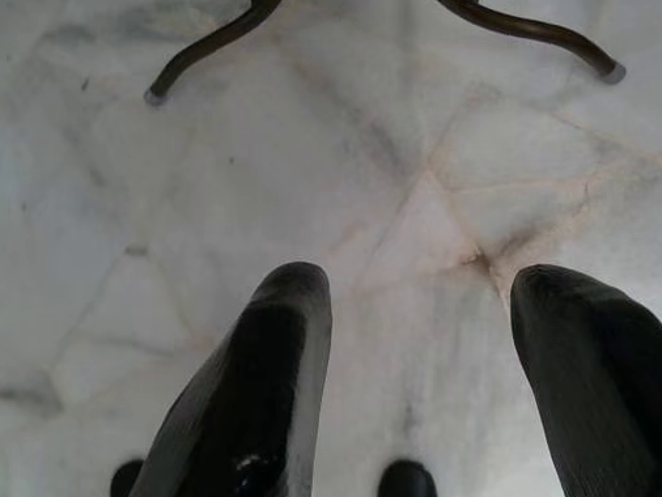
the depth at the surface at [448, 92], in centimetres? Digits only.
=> 72.9
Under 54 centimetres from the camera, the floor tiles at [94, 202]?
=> no
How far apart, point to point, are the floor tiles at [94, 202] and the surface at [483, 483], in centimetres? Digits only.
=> 66.1
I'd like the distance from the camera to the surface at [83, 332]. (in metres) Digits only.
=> 0.737
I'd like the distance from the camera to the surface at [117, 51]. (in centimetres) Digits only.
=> 85.0
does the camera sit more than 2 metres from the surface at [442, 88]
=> no
